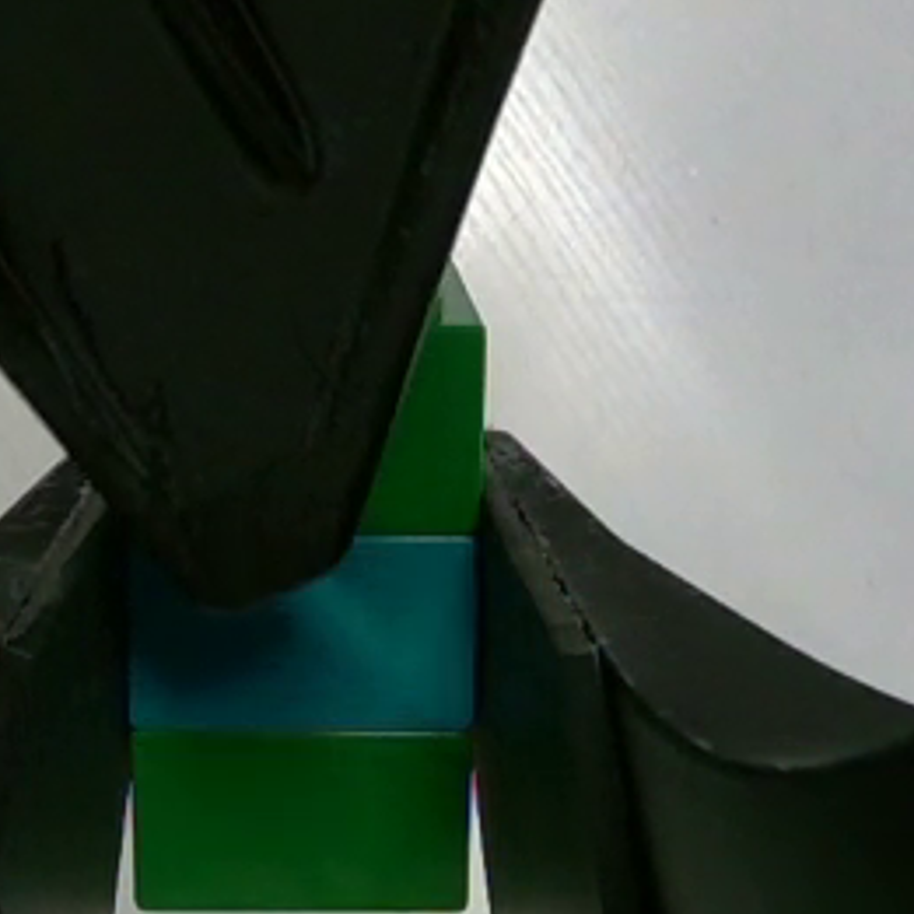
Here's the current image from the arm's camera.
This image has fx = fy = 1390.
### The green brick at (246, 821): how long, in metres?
0.031 m

